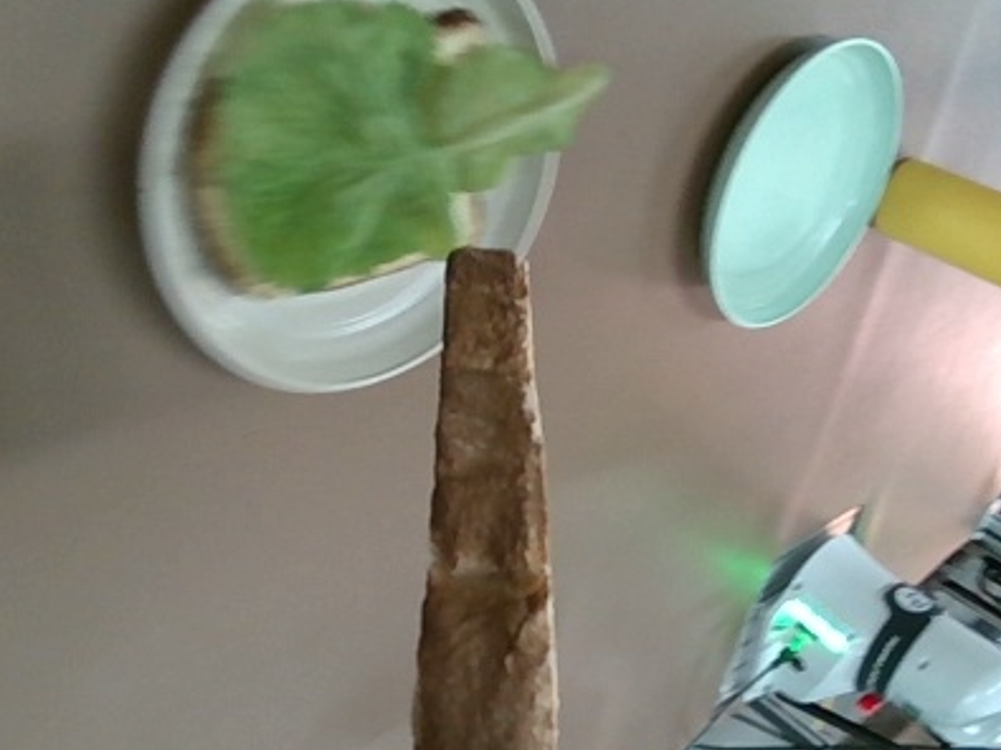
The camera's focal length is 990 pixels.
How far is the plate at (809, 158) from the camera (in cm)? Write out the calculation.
Actual size ≈ 19.7 cm
Edge pixels: (730, 320), (869, 41)
Size in pixels = sqrt((869 - 730)^2 + (320 - 41)^2) = 312 px
Depth = focal length * actual size / size in pixels = 990 * 19.7 / 312 = 62.5 cm
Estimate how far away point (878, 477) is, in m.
1.156
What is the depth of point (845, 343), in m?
0.894
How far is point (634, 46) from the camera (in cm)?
51.5
